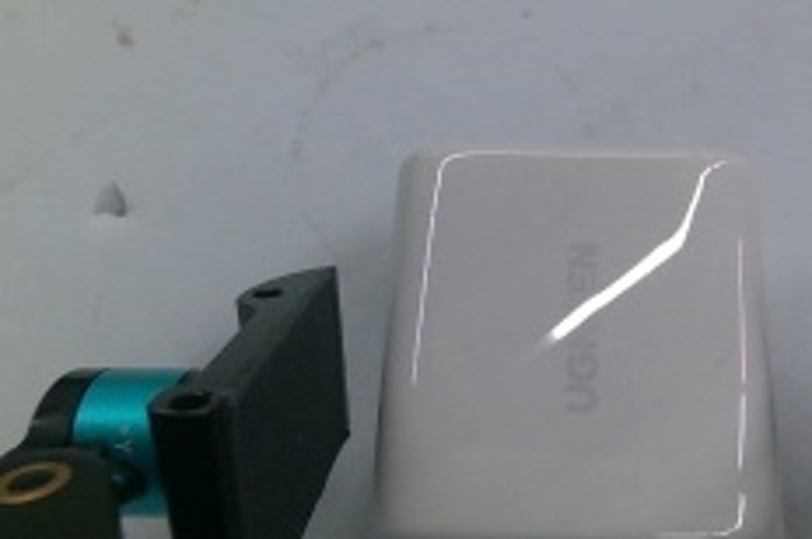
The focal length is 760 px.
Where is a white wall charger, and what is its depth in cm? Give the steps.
Pixel: (575, 351)
Edges: (383, 418), (771, 418)
Span in the image = 771 − 383 = 388 px
Physical span ≈ 4.3 cm
Depth = focal length × physical span ÷ span in the image = 760 × 4.3 ÷ 388 = 8.4 cm
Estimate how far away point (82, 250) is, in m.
0.12
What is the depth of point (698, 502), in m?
0.09
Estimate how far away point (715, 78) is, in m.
0.13
